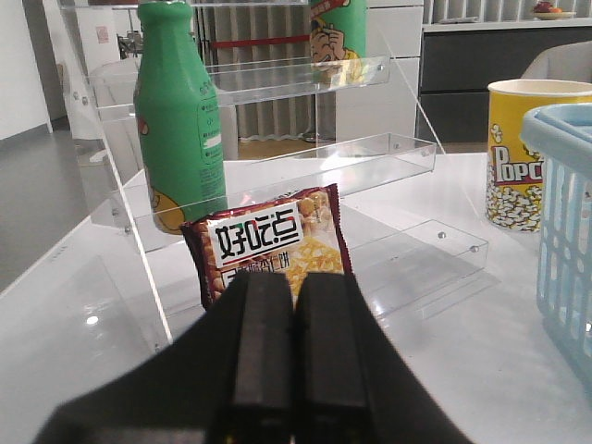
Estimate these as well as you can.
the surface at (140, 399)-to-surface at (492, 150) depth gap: 0.51 meters
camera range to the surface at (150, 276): 0.33 meters
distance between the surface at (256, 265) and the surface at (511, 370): 0.22 meters
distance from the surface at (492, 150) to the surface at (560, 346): 0.27 meters
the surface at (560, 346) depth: 0.38 meters
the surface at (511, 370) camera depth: 0.36 meters
